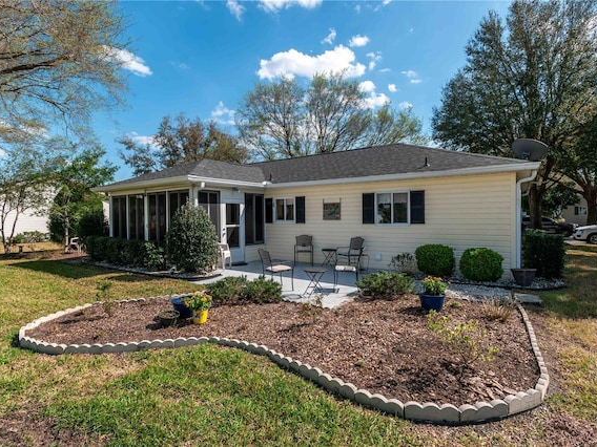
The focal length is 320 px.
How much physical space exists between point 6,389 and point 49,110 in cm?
784

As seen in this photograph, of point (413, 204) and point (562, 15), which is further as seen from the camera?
point (562, 15)

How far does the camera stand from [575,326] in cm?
473

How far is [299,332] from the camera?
4.36 m

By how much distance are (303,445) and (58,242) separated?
19069mm

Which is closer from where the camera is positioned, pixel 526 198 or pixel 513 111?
pixel 513 111

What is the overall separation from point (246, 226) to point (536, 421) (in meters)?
9.26

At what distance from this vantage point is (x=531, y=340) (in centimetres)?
405

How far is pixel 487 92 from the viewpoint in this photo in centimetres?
1607

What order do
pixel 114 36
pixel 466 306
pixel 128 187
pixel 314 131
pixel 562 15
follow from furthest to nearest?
pixel 314 131 → pixel 562 15 → pixel 128 187 → pixel 114 36 → pixel 466 306

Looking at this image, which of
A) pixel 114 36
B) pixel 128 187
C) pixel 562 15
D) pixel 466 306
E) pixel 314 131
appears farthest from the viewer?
pixel 314 131

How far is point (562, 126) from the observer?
591 inches

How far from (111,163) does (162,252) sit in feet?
33.5

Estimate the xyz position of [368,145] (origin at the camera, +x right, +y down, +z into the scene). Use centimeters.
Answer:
(526, -591, 2424)

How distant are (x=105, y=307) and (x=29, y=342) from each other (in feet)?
3.56

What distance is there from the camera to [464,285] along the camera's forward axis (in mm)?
7378

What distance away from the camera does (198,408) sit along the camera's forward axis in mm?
2735

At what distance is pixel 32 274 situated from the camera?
9392 millimetres

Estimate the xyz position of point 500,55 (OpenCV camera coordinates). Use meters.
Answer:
(9.88, -8.25, 15.73)

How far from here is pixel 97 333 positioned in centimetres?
443

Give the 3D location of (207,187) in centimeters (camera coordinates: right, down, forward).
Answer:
(-275, -109, 967)

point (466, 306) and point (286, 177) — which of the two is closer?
point (466, 306)

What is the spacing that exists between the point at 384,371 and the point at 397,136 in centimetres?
2310
